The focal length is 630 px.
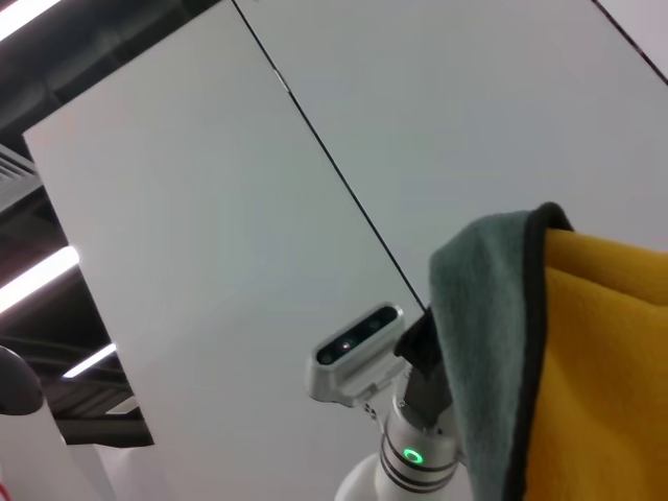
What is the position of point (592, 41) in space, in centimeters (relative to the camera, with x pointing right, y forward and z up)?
(31.2, 79.2, 26.2)

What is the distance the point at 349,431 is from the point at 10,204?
284.3 centimetres

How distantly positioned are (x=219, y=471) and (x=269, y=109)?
0.485 meters

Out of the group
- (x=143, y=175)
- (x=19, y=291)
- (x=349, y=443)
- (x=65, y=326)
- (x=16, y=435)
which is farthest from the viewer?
(x=65, y=326)

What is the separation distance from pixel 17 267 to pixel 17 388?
11.241ft

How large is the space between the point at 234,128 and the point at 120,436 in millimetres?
4834

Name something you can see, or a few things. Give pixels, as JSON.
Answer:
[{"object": "towel", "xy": [500, 313]}]

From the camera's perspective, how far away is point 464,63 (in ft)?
2.718

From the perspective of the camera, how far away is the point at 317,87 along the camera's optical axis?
87.2 centimetres

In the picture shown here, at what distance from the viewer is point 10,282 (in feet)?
10.090

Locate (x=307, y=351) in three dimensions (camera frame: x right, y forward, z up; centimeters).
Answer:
(-4.3, 80.1, -12.6)

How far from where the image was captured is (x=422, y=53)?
845mm

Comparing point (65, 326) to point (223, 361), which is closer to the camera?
point (223, 361)

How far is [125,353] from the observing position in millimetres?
859

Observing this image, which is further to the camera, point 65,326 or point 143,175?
point 65,326

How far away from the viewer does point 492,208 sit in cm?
78.3

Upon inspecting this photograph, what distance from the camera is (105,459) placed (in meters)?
2.492

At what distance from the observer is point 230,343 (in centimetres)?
82.7
